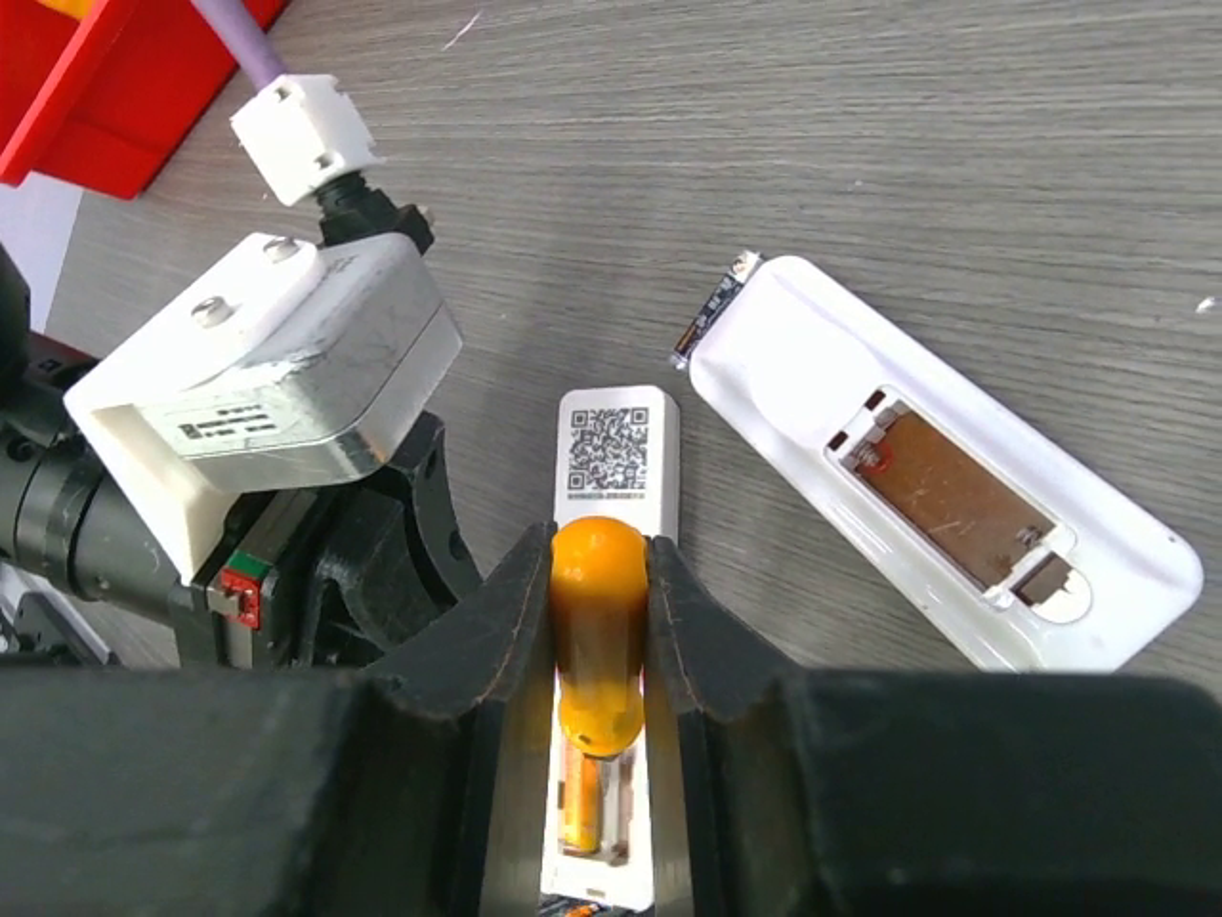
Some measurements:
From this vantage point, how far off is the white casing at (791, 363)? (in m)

0.200 metres

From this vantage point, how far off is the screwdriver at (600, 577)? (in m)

0.111 metres

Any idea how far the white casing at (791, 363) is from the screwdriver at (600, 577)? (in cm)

11.1 centimetres

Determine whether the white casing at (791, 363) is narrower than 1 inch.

No

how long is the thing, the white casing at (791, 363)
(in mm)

128 millimetres

